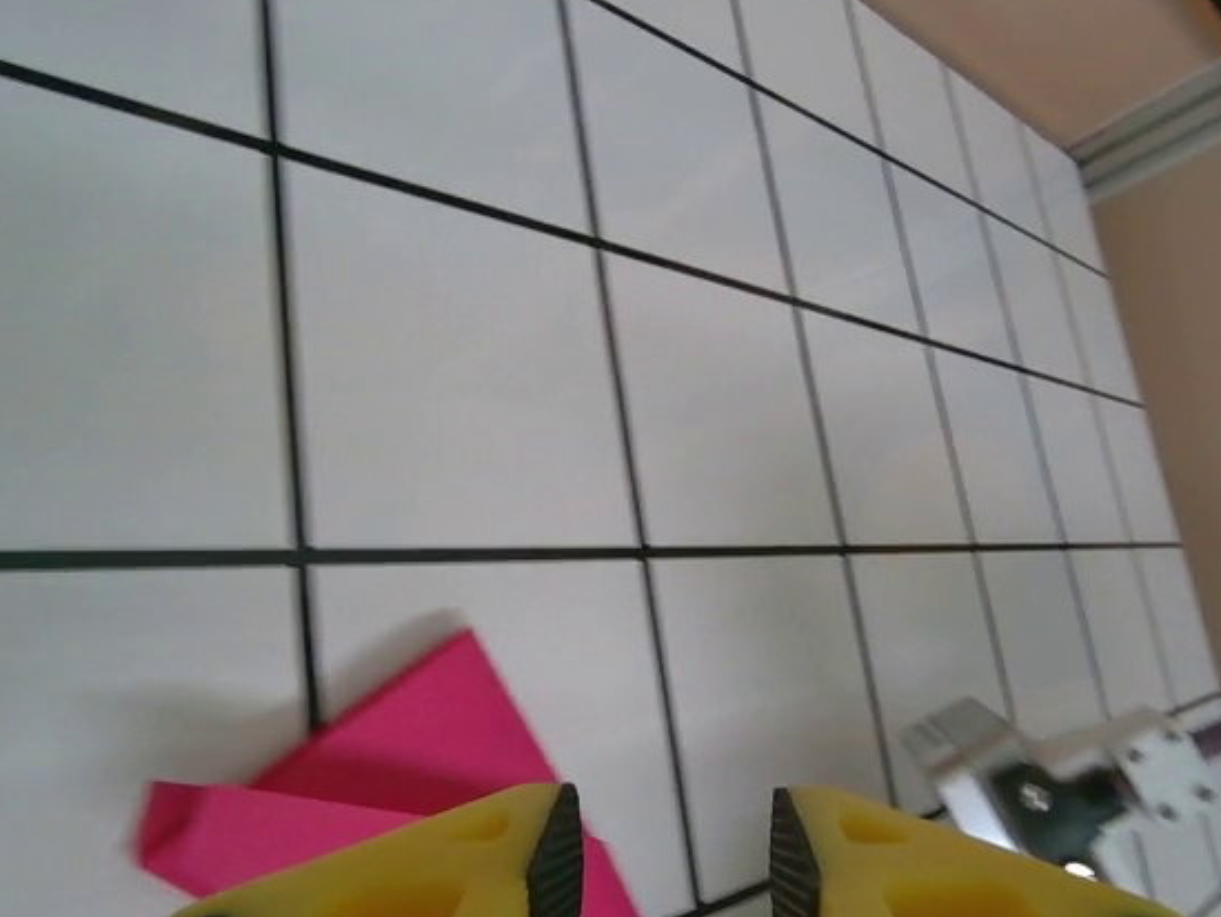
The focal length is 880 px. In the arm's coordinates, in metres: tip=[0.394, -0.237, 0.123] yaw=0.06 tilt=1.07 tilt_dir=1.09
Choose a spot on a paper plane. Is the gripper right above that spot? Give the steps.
Paper plane: at (391, 773)
Where the gripper would land: (274, 839)
Offset right in the picture ≈ 0.022 m
Offset up in the picture ≈ 0.014 m
Picture right, in the arm's axes = (cos(yaw), sin(yaw)) = (cos(0.06), sin(0.06)) = (0.998, 0.060)
Picture up, in the arm's axes = (-sin(yaw), cos(yaw)) = (-0.060, 0.998)
Move = offset right × picture right + offset up × picture up = 0.022 × (0.998, 0.060) + 0.014 × (-0.060, 0.998) = (0.021, 0.015) m
New position = tip + move = (0.394, -0.237) + (0.021, 0.015) = (0.415, -0.222) m
Length of the move = √(0.021² + 0.015²) = 0.026 m
Lined up (within 0.02 m)? 0.026 ≥ 0.02, so no
